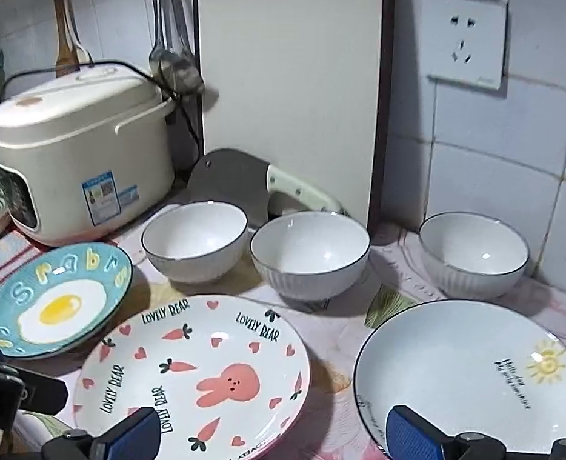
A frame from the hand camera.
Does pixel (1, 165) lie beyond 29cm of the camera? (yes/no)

yes

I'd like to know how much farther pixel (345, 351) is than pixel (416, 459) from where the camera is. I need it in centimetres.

roughly 28.8cm

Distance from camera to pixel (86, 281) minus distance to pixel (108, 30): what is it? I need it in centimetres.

roughly -19.8cm

